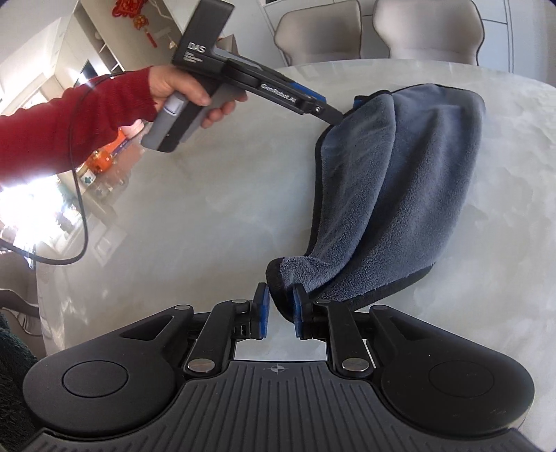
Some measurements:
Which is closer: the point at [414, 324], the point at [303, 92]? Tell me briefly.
That's the point at [414, 324].

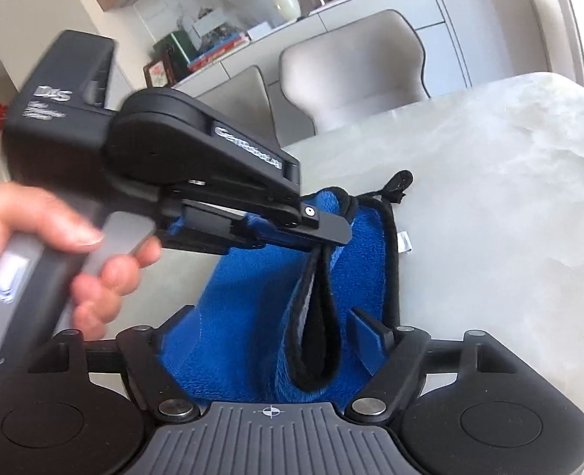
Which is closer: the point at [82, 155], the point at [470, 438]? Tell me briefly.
That's the point at [470, 438].

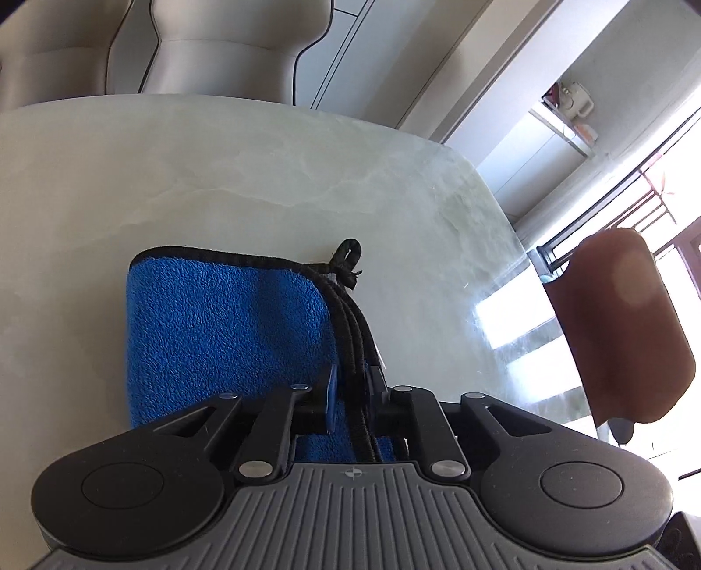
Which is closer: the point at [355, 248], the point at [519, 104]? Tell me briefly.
That's the point at [355, 248].

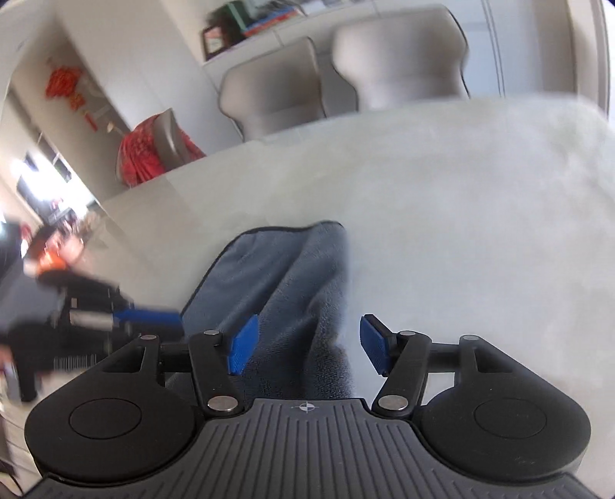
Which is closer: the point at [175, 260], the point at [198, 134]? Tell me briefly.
That's the point at [175, 260].

